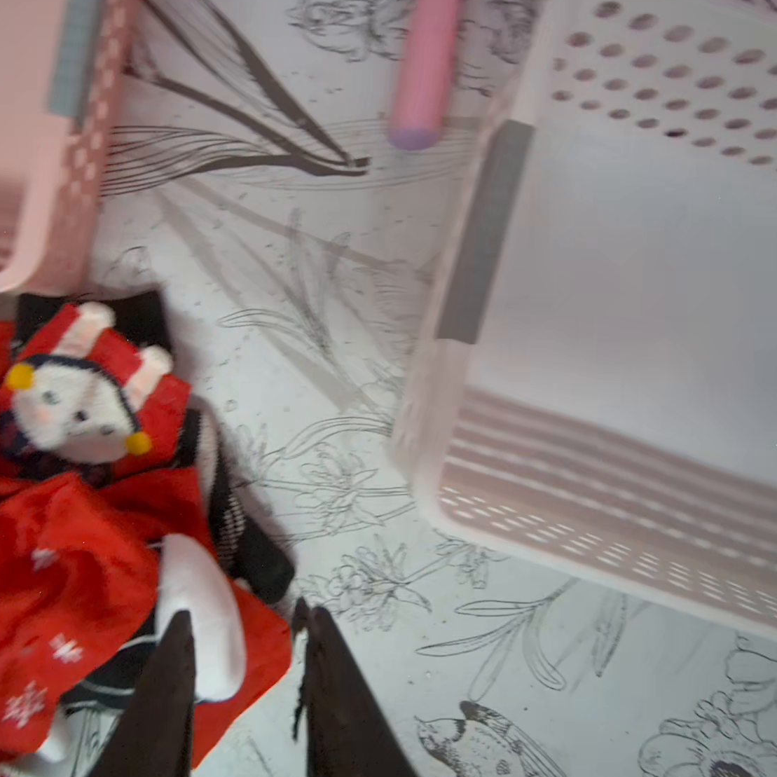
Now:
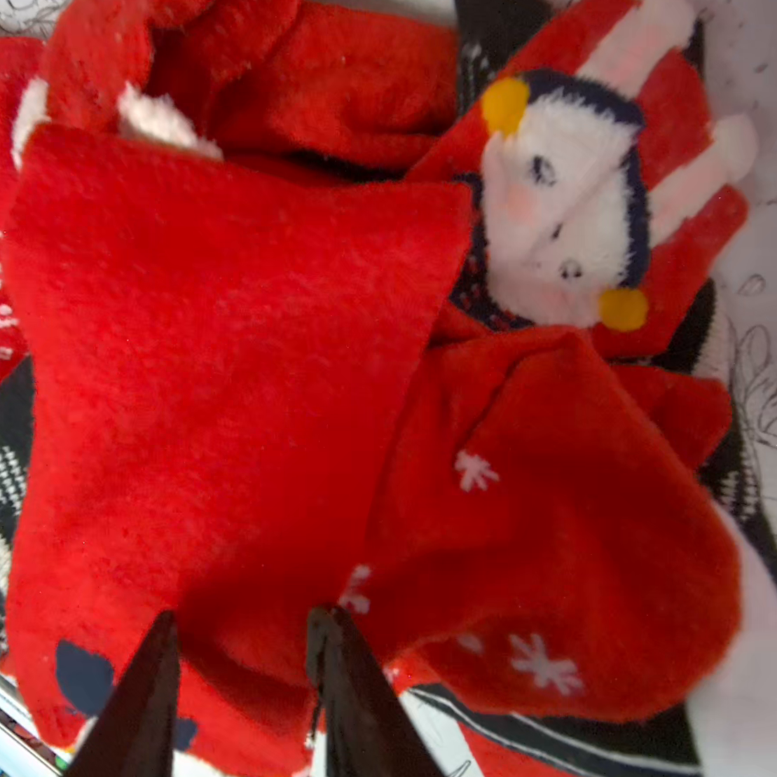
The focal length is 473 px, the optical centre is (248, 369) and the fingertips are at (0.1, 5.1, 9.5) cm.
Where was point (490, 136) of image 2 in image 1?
[14, 392]
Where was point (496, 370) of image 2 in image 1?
[33, 506]
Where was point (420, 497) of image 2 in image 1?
out of view
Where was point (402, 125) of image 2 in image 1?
out of view
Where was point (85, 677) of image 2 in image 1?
out of view
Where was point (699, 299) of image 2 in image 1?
[186, 425]
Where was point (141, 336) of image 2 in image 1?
out of view
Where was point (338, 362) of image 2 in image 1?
out of view
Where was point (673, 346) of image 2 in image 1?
[179, 452]
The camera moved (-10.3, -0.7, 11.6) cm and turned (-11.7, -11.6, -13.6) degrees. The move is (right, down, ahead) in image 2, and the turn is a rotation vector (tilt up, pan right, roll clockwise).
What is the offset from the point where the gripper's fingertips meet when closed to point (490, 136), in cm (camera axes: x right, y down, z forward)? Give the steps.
Same point in image 1: (14, 392)
Lens distortion: small
With the camera's turn undone = (14, 392) rotated by (11.7, 11.6, 13.6) degrees = (132, 255)
Disparity in x = 132 − 490 = -358 px
Pixels from centre = 132 − 248 = -116 px
Depth = (focal length × move right − pixels from centre × move ahead) / disparity = (473 × (-10.3) − (-116) × 11.6) / (-358) = (-4871.9 − (-1345.6)) / (-358) = -3526.3 / (-358) = 9.8 cm
Right of the camera ≈ 5.0 cm
Down from the camera ≈ -4.5 cm
Offset = (right, down, depth) − fingertips = (5.0, -4.5, 9.8) − (0.1, 5.1, 9.5) = (4.9, -9.6, 0.3) cm
Between the fingers? no
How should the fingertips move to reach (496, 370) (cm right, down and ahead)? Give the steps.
Same point in image 1: (33, 506)
Lens distortion: small
With the camera's turn undone = (33, 506) rotated by (11.7, 11.6, 13.6) degrees = (131, 363)
Disparity in x = 131 − 496 = -365 px
Pixels from centre = 131 − 248 = -117 px
Depth = (focal length × move right − pixels from centre × move ahead) / disparity = (473 × (-10.3) − (-117) × 11.6) / (-365) = (-4871.9 − (-1357.2)) / (-365) = -3514.7 / (-365) = 9.6 cm
Right of the camera = (x − centre x) × depth / focal length = (496 − 248) × 9.6 / 473 = 5.0 cm
Down from the camera = (y − centre y) × depth / focal length = (370 − 369) × 9.6 / 473 = 0.0 cm
Offset = (right, down, depth) − fingertips = (5.0, 0.0, 9.6) − (0.1, 5.1, 9.5) = (4.9, -5.1, 0.1) cm
Between the fingers? no
